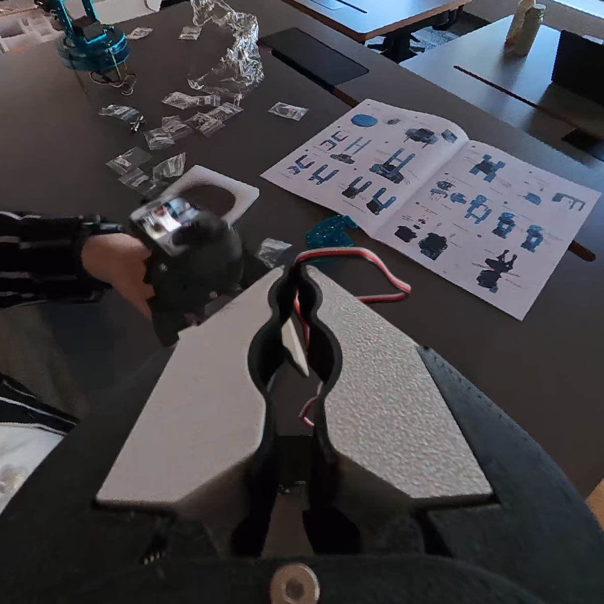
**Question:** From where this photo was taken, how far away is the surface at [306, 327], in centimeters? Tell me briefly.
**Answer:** The scene depth at the surface at [306, 327] is 35.7 cm.

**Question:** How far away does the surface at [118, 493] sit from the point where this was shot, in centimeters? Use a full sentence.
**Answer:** The surface at [118, 493] lies at roughly 6.5 cm from the camera.

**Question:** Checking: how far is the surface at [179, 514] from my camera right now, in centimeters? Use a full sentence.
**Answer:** Along the camera's viewing axis, the surface at [179, 514] is 6.3 cm out.

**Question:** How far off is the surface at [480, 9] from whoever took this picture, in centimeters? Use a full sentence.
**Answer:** Judging by eye, the surface at [480, 9] is 324.3 cm from the camera.

